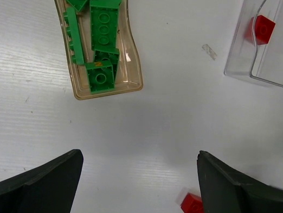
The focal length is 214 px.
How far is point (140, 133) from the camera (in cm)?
33.7
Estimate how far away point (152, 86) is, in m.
0.323
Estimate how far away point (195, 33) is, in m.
0.321
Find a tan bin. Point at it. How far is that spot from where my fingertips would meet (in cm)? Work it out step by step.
Where the fingertips would meet: at (136, 155), depth ≈ 14.9 cm
Tan bin: at (132, 75), depth ≈ 31.1 cm
Forward = object depth - fingertip depth = 31.1 - 14.9 = 16.2 cm
Right of the fingertips ≈ -1.2 cm
Down from the fingertips ≈ -9.8 cm
Straight-line distance = √(forward² + right² + down²) = √(16.2² + (-1.2)² + (-9.8)²) = 19.0 cm
